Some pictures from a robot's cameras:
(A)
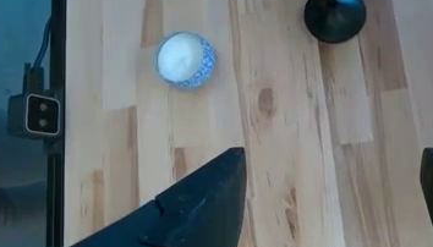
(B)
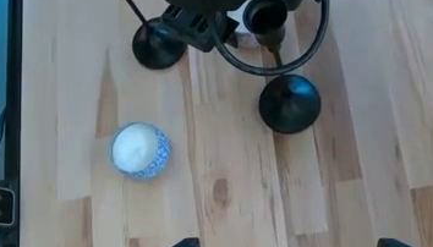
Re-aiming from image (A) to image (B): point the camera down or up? Up.
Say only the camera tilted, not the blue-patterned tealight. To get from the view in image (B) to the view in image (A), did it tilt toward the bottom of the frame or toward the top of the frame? Toward the bottom of the frame.
